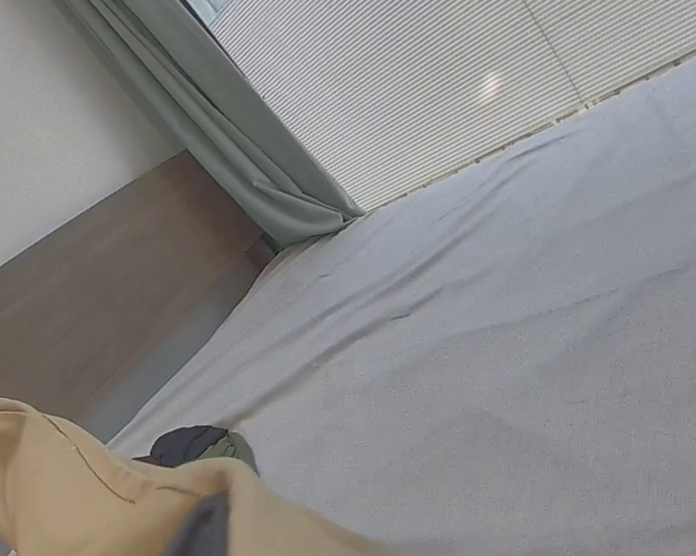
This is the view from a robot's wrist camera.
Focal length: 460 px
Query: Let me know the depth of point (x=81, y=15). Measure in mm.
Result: 1180 mm
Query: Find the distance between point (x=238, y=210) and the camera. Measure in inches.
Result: 59.1 in
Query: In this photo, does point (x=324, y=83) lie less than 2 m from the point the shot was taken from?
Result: yes
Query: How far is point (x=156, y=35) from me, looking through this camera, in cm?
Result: 118.2 cm
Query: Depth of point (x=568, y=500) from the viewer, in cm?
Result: 31.8 cm
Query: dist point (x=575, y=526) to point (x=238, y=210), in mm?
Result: 1372 mm
